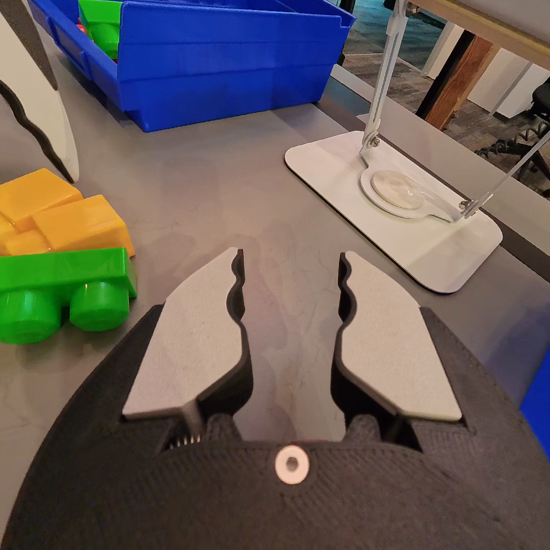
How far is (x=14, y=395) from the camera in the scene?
14.5 cm

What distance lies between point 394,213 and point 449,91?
2536 millimetres

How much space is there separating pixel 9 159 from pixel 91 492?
0.280 meters

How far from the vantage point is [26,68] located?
172mm

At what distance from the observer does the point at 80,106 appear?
28.9cm

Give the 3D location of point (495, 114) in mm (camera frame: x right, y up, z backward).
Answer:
(2506, 1822, -2951)

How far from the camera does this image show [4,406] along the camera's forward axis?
142 millimetres

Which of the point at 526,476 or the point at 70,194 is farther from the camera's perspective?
the point at 70,194

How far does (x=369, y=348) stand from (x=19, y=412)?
166 mm

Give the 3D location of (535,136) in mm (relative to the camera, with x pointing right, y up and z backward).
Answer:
(2676, 1426, -2650)

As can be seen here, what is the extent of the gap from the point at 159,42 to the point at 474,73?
2.587 meters

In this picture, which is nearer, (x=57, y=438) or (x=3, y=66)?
(x=57, y=438)

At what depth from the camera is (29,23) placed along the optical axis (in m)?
0.169

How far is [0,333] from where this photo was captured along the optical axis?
140mm

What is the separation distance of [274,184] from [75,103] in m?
0.214

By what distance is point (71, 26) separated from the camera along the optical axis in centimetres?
27.2

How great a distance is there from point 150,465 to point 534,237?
0.431 meters

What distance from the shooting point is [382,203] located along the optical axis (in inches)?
11.02

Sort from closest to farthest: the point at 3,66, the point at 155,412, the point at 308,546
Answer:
the point at 308,546 < the point at 155,412 < the point at 3,66

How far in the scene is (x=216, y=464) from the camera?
0.052 m

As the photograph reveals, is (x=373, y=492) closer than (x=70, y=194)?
Yes

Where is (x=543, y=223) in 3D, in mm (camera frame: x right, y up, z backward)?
(349, 68, -337)

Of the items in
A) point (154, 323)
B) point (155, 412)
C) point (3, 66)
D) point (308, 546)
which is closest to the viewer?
point (308, 546)
